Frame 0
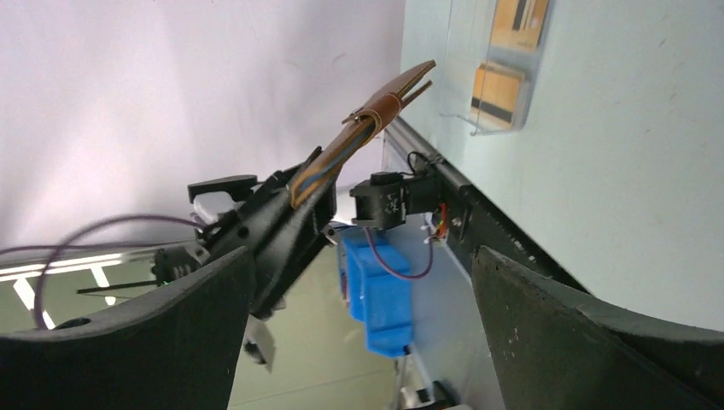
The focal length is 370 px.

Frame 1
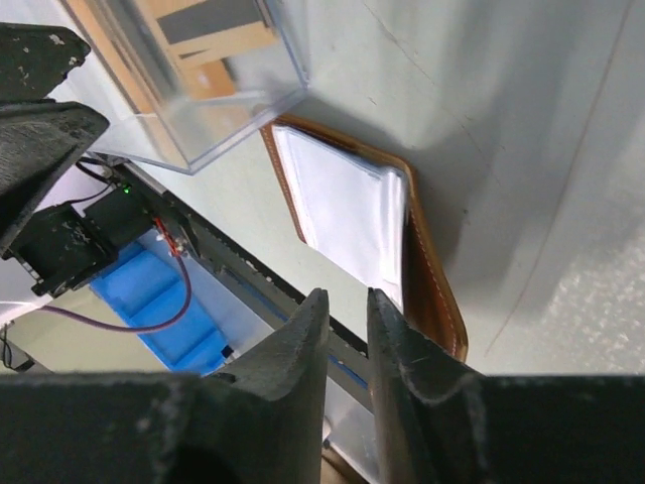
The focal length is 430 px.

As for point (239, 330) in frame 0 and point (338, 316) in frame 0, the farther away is point (338, 316) in frame 0.
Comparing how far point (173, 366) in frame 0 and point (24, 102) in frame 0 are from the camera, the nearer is point (173, 366) in frame 0.
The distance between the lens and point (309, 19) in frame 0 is 72.0 cm.
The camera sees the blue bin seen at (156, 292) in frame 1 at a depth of 75.0 cm.
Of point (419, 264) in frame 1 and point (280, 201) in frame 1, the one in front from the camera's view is point (419, 264) in frame 1.
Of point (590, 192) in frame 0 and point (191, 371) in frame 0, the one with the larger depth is point (590, 192) in frame 0.
